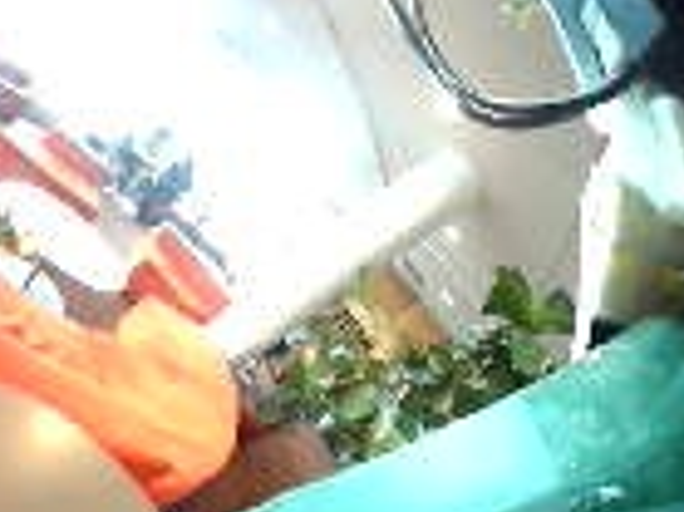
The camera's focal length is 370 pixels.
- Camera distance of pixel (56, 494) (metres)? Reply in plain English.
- Maybe 0.36m.
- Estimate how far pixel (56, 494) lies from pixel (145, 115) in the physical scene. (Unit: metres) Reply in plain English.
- About 4.85m apart.
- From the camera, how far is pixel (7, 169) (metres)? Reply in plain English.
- Roughly 2.38m from the viewpoint.
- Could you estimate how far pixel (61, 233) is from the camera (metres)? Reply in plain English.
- The depth is 1.68m.
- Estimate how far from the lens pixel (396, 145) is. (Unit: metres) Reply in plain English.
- Estimated at 5.02m.
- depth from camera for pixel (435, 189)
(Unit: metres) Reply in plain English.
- Close to 3.85m.
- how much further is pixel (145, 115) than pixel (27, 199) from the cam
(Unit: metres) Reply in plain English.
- 2.69m behind.
